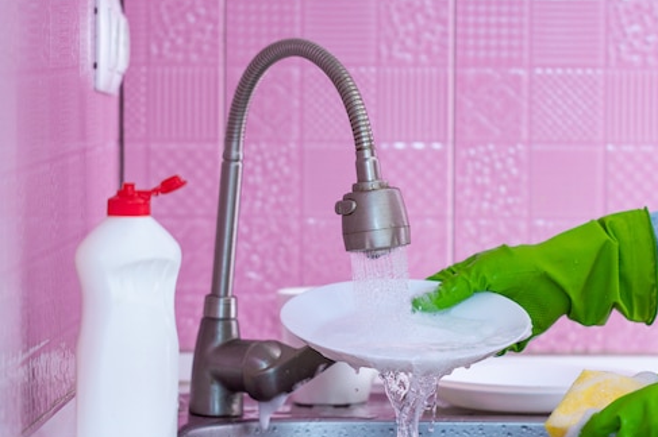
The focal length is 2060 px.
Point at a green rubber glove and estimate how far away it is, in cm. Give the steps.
Pixel: (564, 274)
Endpoints: (412, 301), (655, 263)
Size in pixels = sqrt((655 - 412)^2 + (301 - 263)^2) = 246 px
True size: about 21.7 cm
Depth = focal length * true size / size in pixels = 2060 * 21.7 / 246 = 181.7 cm
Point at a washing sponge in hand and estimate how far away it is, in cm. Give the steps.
Pixel: (589, 403)
Endpoints: (549, 434), (651, 372)
Size in pixels = sqrt((651 - 549)^2 + (434 - 372)^2) = 119 px
True size: about 9.8 cm
Depth = focal length * true size / size in pixels = 2060 * 9.8 / 119 = 169.6 cm
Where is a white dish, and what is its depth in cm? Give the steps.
Pixel: (406, 329)
Endpoints: (284, 321), (530, 332)
Size in pixels = sqrt((530 - 284)^2 + (332 - 321)^2) = 246 px
True size: about 19.8 cm
Depth = focal length * true size / size in pixels = 2060 * 19.8 / 246 = 165.8 cm
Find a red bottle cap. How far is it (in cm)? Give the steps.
Pixel: (141, 197)
Endpoints: (108, 209), (187, 181)
Size in pixels = sqrt((187 - 108)^2 + (209 - 181)^2) = 84 px
True size: about 5.9 cm
Depth = focal length * true size / size in pixels = 2060 * 5.9 / 84 = 144.7 cm
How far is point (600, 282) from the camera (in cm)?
182.7
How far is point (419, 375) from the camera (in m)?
1.59
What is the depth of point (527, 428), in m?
1.82
